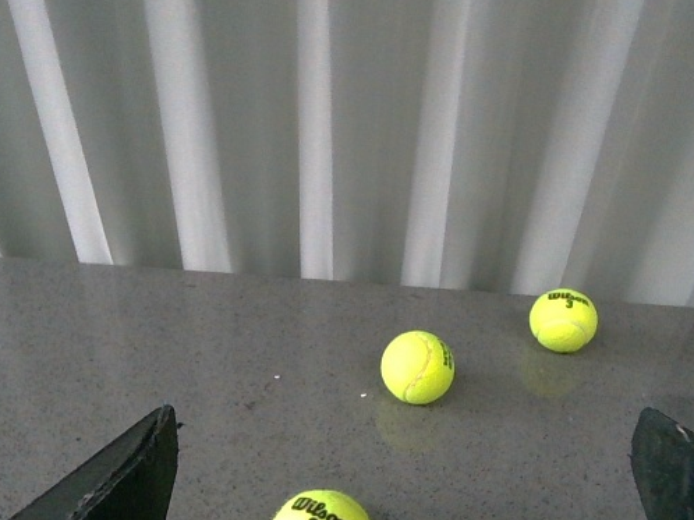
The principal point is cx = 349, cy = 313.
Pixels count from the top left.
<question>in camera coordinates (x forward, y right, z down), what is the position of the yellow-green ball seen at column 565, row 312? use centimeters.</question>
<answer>(58.2, 22.6, -0.1)</answer>
